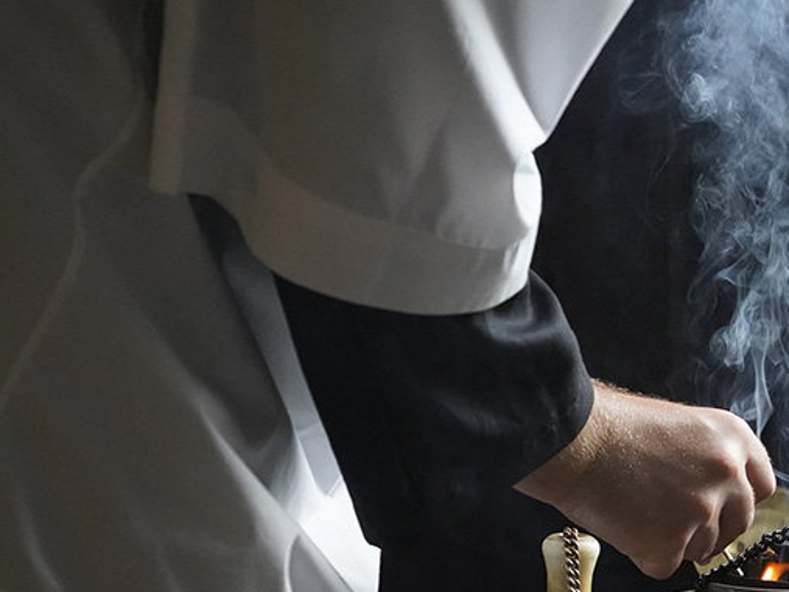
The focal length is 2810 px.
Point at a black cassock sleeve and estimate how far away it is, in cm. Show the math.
Pixel: (439, 401)
Endpoints: (315, 401), (592, 401)
Size in pixels = 592 - 315 = 277 px
Real size ≈ 13.3 cm
Depth = focal length × real size / size in pixels = 2810 × 13.3 / 277 = 134.9 cm
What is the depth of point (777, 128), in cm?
189.2
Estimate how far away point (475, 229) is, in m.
1.302
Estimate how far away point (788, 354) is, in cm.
192.2
